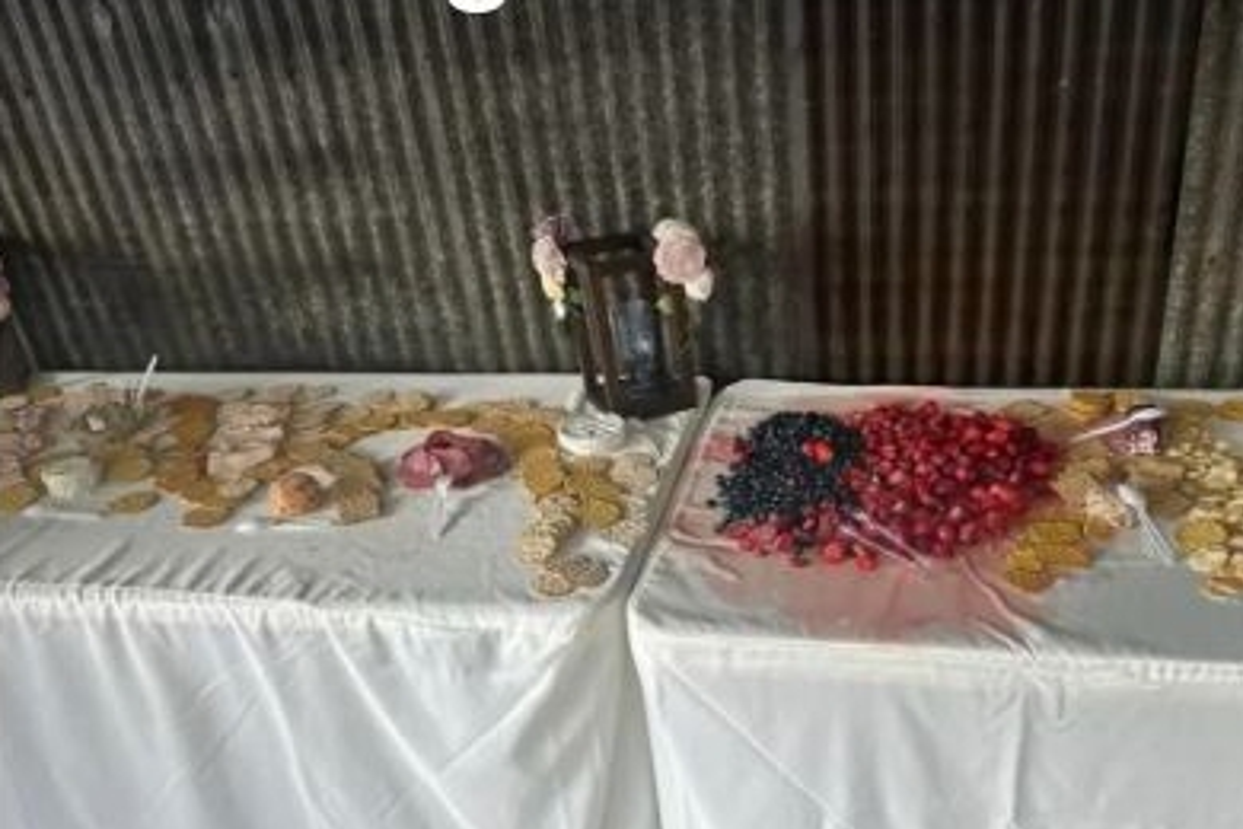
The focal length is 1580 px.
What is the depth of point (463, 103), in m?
3.071
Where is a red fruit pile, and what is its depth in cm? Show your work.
Location: (881, 483)
Opposite edges: (715, 502), (1053, 467)
Size in the image = sqrt((1053 - 715)**2 + (502 - 467)**2) = 340 px
Actual size ~ 61.1 cm
Distance from the camera = focal length * actual size / size in the image = 1580 * 61.1 / 340 = 283.9 cm
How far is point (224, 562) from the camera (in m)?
2.799
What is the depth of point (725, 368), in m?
3.330
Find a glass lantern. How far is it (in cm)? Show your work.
Location: (629, 330)
Opposite edges: (600, 240), (658, 412)
Size in the image = sqrt((658 - 600)**2 + (412 - 240)**2) = 182 px
Actual size ~ 35.3 cm
Distance from the camera = focal length * actual size / size in the image = 1580 * 35.3 / 182 = 306.5 cm
